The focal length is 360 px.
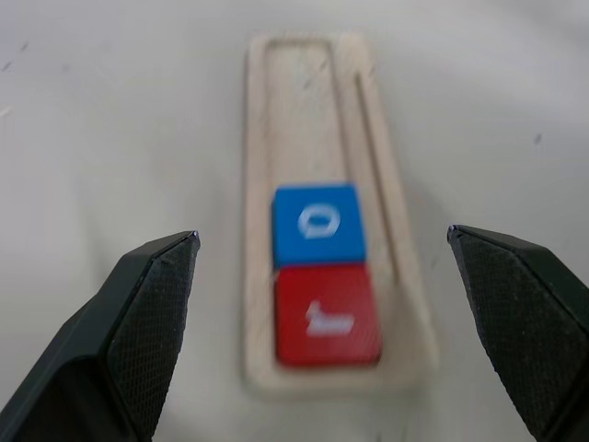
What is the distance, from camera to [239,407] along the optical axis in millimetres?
107

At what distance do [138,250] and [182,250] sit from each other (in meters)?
0.012

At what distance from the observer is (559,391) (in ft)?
0.203

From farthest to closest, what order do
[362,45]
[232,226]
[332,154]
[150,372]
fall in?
[362,45], [332,154], [232,226], [150,372]

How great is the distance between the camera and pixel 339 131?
0.540 ft

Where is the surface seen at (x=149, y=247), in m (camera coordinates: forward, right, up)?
(0.082, -0.033, -0.006)

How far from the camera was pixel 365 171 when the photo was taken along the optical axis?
156 mm

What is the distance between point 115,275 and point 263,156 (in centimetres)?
9.4

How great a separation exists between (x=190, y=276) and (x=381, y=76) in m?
0.145

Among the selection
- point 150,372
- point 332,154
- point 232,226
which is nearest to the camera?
point 150,372

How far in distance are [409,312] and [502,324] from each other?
4.9 centimetres

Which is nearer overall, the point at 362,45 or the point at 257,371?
the point at 257,371

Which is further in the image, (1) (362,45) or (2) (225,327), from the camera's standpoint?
(1) (362,45)

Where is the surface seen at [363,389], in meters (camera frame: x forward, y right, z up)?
(0.112, 0.022, -0.053)

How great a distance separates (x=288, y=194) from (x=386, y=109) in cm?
7.5

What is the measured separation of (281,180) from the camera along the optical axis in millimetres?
149

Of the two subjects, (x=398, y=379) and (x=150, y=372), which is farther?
(x=398, y=379)

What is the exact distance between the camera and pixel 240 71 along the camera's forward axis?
0.185 m

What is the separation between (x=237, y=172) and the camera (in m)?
0.151

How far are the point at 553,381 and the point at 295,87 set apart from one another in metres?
0.154

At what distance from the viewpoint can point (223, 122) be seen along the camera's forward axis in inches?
6.52

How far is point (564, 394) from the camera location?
0.061 m

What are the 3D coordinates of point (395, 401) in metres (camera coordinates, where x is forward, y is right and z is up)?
(0.110, 0.031, -0.056)
